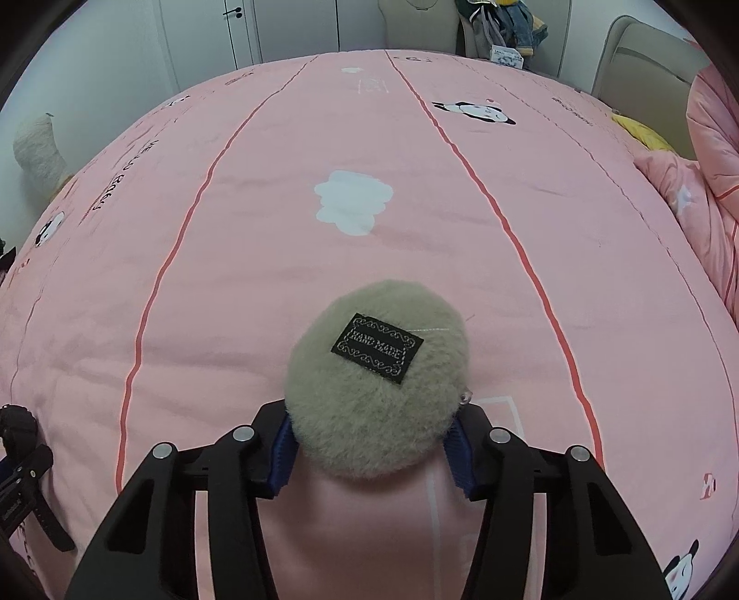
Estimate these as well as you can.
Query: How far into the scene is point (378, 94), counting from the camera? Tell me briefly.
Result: It's about 35cm away.
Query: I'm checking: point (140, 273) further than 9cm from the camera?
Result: Yes
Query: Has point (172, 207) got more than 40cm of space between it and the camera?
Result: No
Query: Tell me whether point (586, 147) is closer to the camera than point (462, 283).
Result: No
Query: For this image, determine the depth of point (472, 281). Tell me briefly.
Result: It's about 15cm away.
